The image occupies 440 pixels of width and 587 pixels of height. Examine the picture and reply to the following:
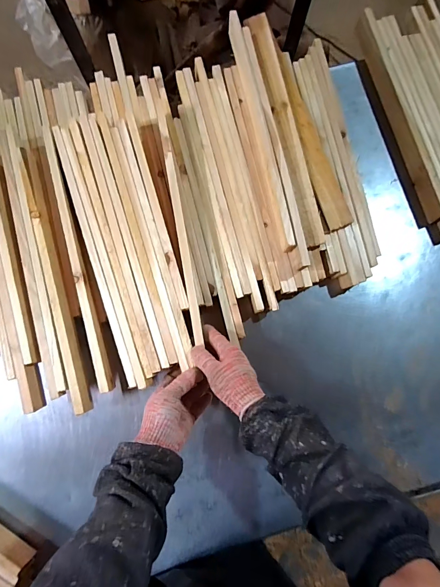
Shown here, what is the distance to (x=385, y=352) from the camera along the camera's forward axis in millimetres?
649

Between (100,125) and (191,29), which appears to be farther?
(191,29)

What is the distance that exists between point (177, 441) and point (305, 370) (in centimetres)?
29.5

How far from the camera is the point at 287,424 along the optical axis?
0.428m

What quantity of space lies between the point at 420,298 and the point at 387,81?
485mm

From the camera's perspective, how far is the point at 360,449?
60.7 cm

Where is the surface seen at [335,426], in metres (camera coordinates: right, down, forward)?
(0.227, 0.260, 0.613)

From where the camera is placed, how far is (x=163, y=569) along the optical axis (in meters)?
0.559

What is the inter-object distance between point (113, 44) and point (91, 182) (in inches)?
13.39

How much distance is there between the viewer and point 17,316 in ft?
1.764

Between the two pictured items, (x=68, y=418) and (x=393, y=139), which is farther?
(x=393, y=139)

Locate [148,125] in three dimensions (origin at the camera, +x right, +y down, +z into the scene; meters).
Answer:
(-0.146, -0.344, 0.642)

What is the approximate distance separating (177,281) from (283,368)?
278 mm

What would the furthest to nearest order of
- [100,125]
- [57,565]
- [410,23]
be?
[410,23]
[100,125]
[57,565]

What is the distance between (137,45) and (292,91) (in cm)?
67.9

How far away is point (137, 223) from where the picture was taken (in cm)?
56.7

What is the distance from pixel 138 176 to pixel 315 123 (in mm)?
391

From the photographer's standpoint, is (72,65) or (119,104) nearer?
(119,104)

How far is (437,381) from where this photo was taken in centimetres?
63.9

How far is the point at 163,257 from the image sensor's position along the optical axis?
1.833 feet

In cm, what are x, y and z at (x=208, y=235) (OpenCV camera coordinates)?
(-2.2, -11.4, 61.3)

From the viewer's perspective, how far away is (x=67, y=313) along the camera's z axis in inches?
22.09

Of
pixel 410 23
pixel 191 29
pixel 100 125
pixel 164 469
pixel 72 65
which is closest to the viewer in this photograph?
pixel 164 469
